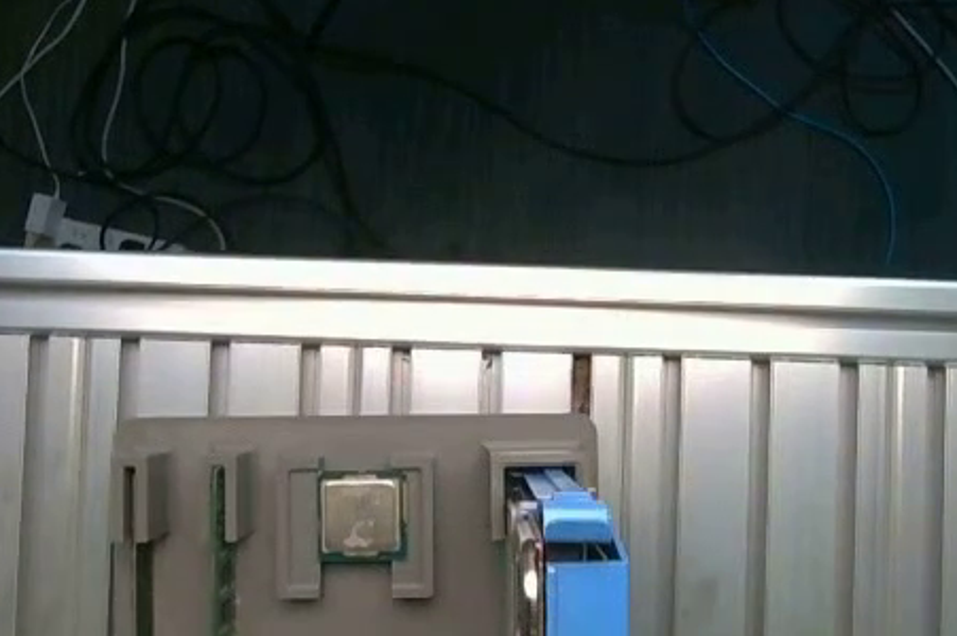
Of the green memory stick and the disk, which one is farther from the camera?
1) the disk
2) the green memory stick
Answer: 2
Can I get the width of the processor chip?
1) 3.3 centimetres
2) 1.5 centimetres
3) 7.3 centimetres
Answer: 1
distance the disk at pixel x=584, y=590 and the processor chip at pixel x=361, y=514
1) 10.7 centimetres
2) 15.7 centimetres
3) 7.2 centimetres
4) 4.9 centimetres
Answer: 2
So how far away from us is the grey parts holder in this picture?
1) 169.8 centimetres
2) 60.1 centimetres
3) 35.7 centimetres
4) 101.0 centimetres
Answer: 3
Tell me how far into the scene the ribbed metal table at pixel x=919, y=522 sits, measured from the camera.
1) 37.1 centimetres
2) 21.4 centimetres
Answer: 1
